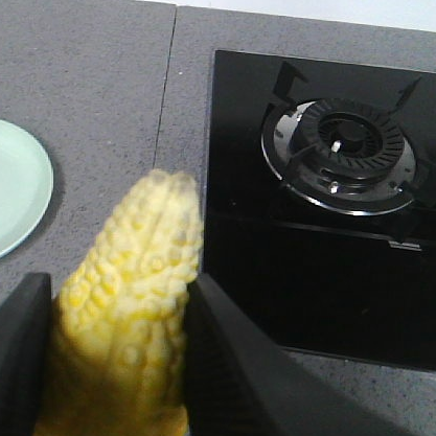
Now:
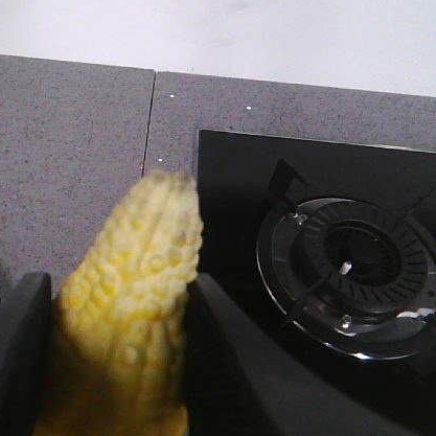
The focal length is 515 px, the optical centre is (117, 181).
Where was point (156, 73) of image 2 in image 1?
[177, 7]
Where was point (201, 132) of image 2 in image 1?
[217, 52]
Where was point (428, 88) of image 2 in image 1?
[416, 21]
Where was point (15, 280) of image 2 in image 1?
[59, 155]
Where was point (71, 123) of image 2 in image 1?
[104, 44]
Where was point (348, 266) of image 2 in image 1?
[338, 144]
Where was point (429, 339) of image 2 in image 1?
[403, 201]
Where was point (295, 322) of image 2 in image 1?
[291, 186]
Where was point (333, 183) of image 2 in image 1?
[329, 91]
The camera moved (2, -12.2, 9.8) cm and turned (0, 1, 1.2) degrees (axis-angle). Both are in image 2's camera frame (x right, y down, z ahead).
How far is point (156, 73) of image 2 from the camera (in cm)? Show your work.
Same point in image 1: (177, 7)
Lens distortion: small
Corrected for the turn = (177, 7) rotated by (0, -1, -1.2) degrees = (164, 6)
Shift in y = 6 - 73 = -67 px
Pixels from centre = 6 - 181 = -175 px
Depth = (focal length × move down - pixels from centre × move ahead) / shift = (515 × (-12.2) - (-175) × 9.8) / (-67) = (-6283 - (-1715)) / (-67) = -4568 / (-67) = 68.2 cm
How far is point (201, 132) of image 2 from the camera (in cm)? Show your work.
Same point in image 1: (217, 52)
Lens distortion: small
Corrected for the turn = (217, 52) rotated by (0, -1, -1.2) degrees = (205, 50)
Shift in y = 50 - 132 = -82 px
Pixels from centre = 50 - 181 = -131 px
Depth = (focal length × move down - pixels from centre × move ahead) / shift = (515 × (-12.2) - (-131) × 9.8) / (-82) = (-6283 - (-1283.8)) / (-82) = -4999.2 / (-82) = 61.0 cm
